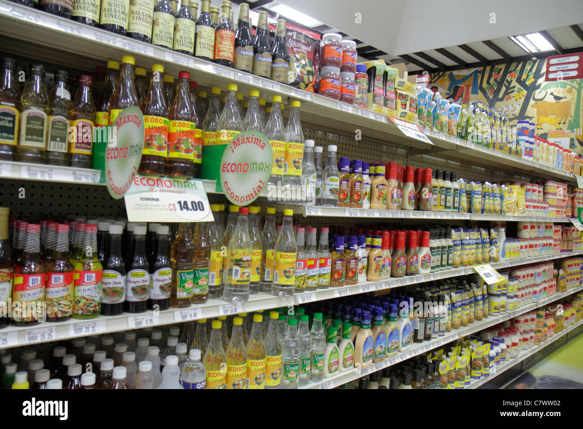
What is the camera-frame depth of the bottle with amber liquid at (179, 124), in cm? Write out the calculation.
Edge pixels: (185, 70), (178, 177)
Actual span parallel to the image plane ≈ 39.8 cm
Span in the image = √((185 − 178)² + (177 − 70)²) = 107 px
Focal length ≈ 380 px
Depth = focal length × actual span / span in the image = 380 × 39.8 / 107 = 141.3 cm
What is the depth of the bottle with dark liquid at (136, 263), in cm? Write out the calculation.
Edge pixels: (142, 225), (135, 313)
Actual span parallel to the image plane ≈ 31.0 cm
Span in the image = √((142 − 135)² + (313 − 225)²) = 88 px
Depth = focal length × actual span / span in the image = 380 × 31.0 / 88 = 133.9 cm
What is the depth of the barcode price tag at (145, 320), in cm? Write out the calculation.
Edge pixels: (127, 323), (159, 318)
Actual span parallel to the image plane ≈ 10.9 cm
Span in the image = √((159 − 127)² + (323 − 318)²) = 32 px
Depth = focal length × actual span / span in the image = 380 × 10.9 / 32 = 129.4 cm
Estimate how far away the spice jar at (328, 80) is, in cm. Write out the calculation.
Edge pixels: (331, 65), (329, 97)
Actual span parallel to the image plane ≈ 16.2 cm
Span in the image = √((331 − 329)² + (97 − 65)²) = 32 px
Depth = focal length × actual span / span in the image = 380 × 16.2 / 32 = 192.4 cm
